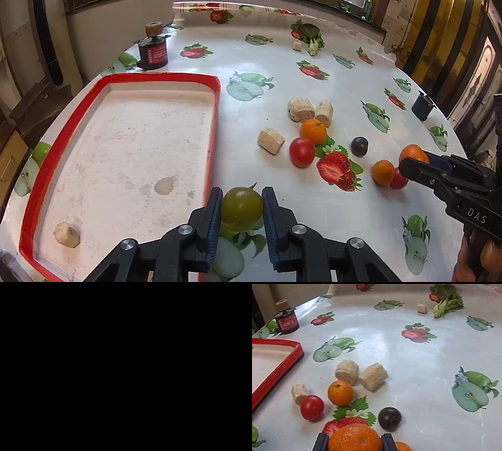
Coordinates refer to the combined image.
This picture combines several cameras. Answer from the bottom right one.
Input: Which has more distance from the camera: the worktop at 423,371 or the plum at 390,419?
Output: the worktop
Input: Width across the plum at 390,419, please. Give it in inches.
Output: 1.1 inches
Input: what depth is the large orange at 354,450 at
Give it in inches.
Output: 4.0 inches
